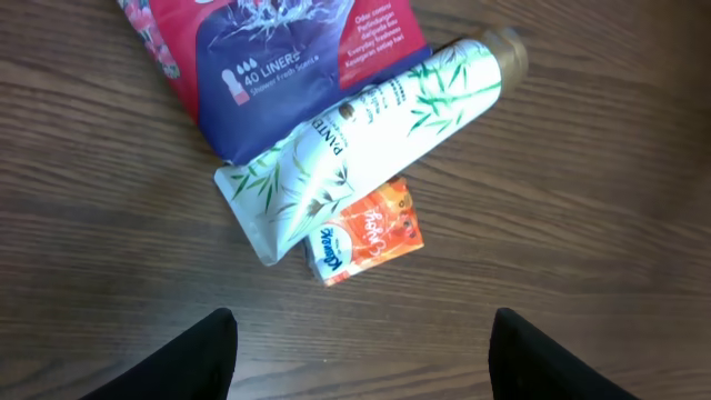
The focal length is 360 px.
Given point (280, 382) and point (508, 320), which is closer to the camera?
point (508, 320)

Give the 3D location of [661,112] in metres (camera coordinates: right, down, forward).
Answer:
(0.300, -0.087, 0.350)

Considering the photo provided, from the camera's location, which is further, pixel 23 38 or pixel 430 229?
pixel 430 229

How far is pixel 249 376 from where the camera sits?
250mm

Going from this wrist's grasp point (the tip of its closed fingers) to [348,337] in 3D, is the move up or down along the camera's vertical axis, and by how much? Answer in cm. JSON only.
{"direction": "down", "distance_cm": 6.9}

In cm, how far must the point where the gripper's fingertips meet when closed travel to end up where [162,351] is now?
4.5

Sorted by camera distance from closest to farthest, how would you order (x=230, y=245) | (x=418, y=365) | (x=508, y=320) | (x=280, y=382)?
(x=508, y=320)
(x=230, y=245)
(x=280, y=382)
(x=418, y=365)

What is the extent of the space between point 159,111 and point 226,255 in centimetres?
9.6

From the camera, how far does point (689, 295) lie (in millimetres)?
404

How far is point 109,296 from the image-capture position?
21.4 cm

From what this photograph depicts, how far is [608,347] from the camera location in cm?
37.1

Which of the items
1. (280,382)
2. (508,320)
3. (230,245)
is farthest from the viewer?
(280,382)

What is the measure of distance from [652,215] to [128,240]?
1.529 ft

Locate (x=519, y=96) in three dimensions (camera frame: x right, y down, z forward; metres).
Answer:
(0.133, -0.085, 0.292)

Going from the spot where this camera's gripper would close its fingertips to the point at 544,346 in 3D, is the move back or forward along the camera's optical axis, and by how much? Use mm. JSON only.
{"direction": "back", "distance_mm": 23}

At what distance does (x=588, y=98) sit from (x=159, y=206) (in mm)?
352

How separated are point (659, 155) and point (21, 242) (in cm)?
51.8

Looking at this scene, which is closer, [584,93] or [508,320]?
[508,320]

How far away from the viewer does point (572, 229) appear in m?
0.33

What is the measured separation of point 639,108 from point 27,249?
0.49 metres

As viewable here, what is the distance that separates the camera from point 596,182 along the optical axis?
33.4 centimetres

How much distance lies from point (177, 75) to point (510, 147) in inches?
9.74

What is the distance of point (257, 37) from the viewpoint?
0.544 feet

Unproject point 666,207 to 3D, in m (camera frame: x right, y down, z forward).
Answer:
(0.322, 0.006, 0.371)

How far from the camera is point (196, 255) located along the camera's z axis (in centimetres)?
22.7

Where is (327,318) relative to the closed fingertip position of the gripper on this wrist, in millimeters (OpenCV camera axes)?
(-20, 52, 168)

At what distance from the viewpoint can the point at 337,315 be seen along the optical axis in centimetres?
26.5
